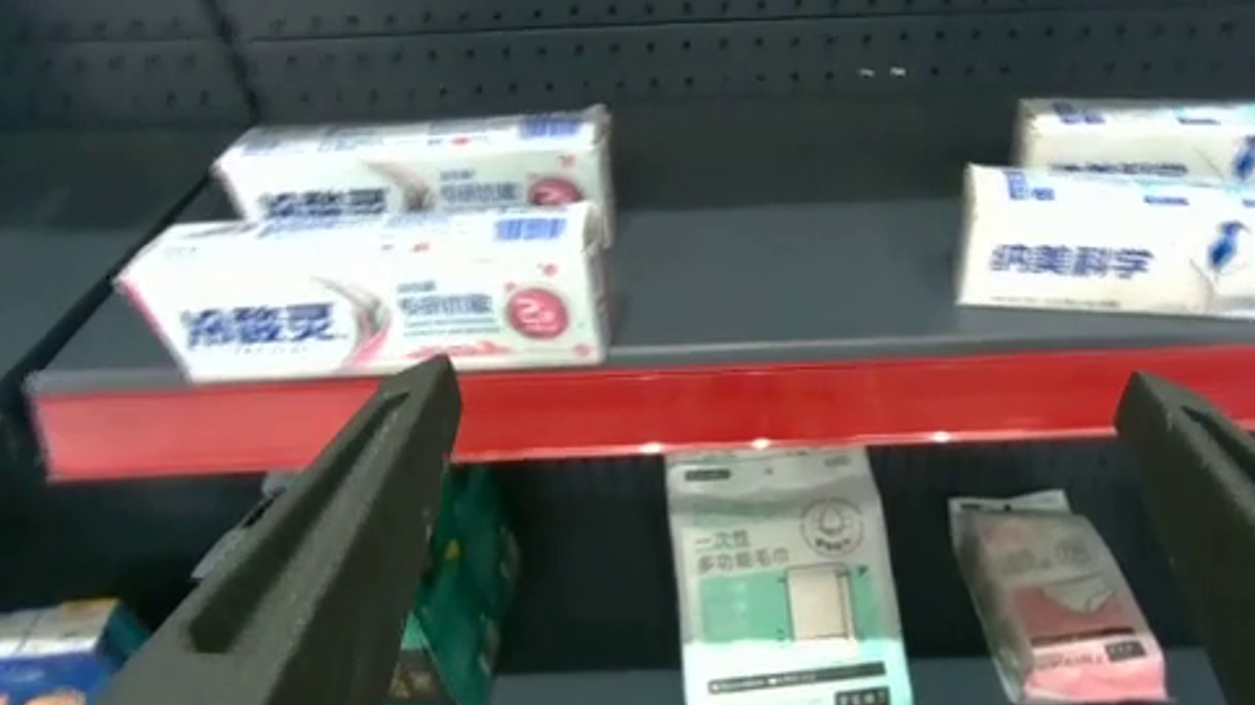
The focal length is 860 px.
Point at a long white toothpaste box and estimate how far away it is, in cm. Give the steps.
Pixel: (1081, 240)
Edges: (1238, 316), (1242, 186)
Span in pixels = sqrt((1242 - 1238)^2 + (316 - 186)^2) = 130 px
True span: about 5.8 cm
Depth = focal length * true span / span in pixels = 860 * 5.8 / 130 = 38.4 cm
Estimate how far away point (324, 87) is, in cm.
58.6
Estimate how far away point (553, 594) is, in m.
0.768
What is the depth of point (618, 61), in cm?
58.0
